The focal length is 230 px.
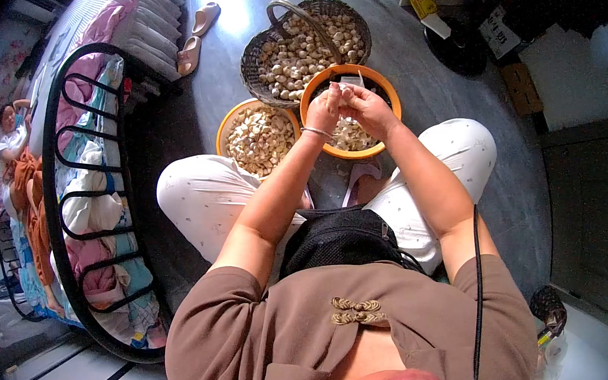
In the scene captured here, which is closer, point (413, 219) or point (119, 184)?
point (413, 219)

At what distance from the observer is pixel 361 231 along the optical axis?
37.3 cm

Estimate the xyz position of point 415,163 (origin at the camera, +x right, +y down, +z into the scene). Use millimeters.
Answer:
(182, -45, 345)

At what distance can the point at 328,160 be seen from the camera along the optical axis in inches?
34.37

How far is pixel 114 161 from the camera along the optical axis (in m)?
0.456

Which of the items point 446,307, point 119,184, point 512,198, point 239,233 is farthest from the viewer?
point 512,198

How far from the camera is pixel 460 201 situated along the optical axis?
1.017 ft

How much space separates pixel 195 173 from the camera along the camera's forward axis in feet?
1.293

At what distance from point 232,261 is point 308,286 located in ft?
0.350

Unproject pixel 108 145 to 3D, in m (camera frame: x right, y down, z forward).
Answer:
(-0.541, -0.130, 0.455)

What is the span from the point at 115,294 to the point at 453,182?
71.1cm

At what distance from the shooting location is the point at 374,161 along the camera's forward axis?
0.830 metres

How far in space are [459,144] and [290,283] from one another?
0.373m

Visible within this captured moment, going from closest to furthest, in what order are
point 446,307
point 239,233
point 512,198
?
point 446,307 → point 239,233 → point 512,198

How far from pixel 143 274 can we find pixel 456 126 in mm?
792

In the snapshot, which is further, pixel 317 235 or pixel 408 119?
pixel 408 119

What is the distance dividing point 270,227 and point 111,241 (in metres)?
0.414

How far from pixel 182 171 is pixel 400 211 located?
1.399ft

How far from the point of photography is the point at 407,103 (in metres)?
0.825

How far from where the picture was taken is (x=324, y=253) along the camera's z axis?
35.6 centimetres

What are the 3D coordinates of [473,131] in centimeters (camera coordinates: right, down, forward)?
(31.5, -11.2, 33.3)

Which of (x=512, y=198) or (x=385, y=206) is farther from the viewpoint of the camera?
(x=512, y=198)

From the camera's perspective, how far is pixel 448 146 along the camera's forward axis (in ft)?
1.180
